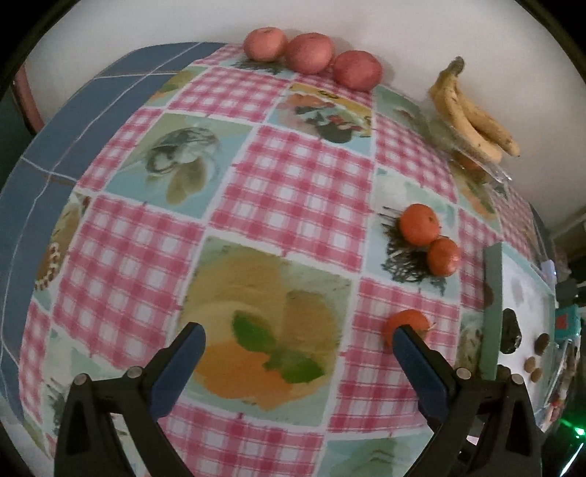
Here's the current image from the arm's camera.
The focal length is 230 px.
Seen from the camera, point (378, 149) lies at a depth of 217 mm.
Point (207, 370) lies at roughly 124 mm from the camera.
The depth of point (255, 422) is 118 mm.
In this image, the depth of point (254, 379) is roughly 129 mm.
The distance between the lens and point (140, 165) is 158 mm.
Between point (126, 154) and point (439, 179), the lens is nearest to point (126, 154).
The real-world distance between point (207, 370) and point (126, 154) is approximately 210 mm.
